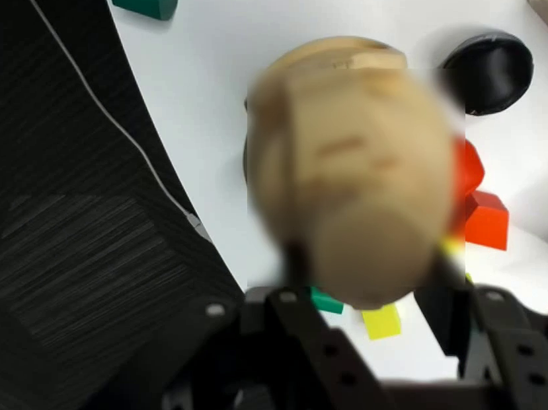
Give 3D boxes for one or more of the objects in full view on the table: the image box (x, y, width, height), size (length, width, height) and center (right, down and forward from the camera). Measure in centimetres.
red block: [464, 191, 45, 59], [3.5, 3.2, 3.6], [16.8, 1.0, 39.3] cm

